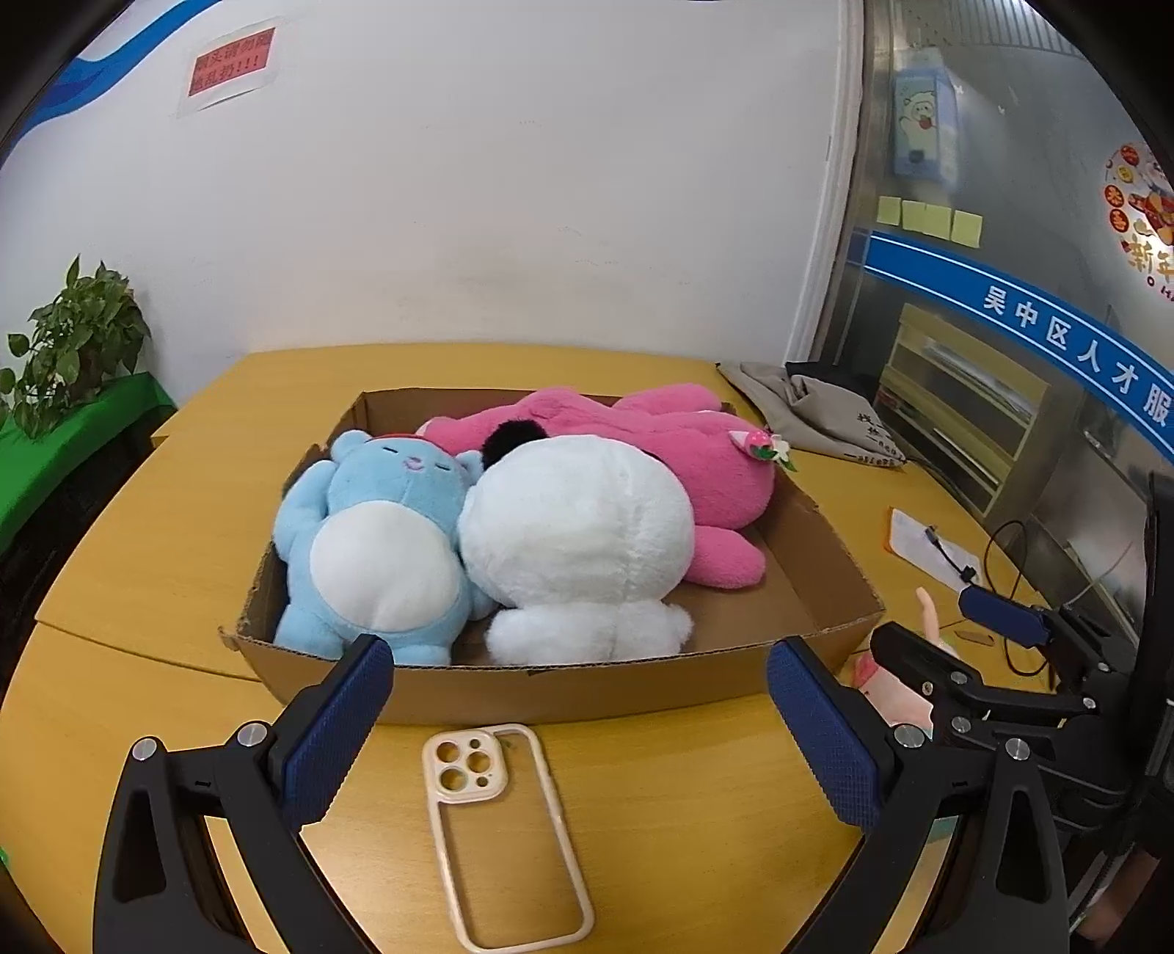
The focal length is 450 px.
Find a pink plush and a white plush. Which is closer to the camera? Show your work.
Pink plush: at (698, 461), depth ≈ 39.1 cm
White plush: at (579, 535), depth ≈ 25.1 cm
Compare the depths: 25.1 < 39.1
Closer: white plush
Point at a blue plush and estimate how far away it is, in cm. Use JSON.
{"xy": [374, 543], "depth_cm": 24.9}
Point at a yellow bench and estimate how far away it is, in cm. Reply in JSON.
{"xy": [698, 800], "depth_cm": 23.7}
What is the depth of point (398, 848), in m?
0.187
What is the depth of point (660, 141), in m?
0.676
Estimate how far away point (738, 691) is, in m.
0.291
